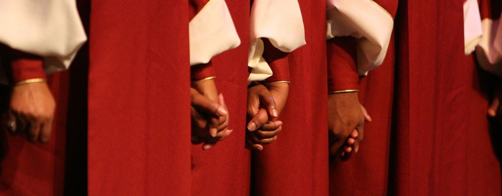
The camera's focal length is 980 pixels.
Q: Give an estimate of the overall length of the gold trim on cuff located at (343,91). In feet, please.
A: around 0.2 feet
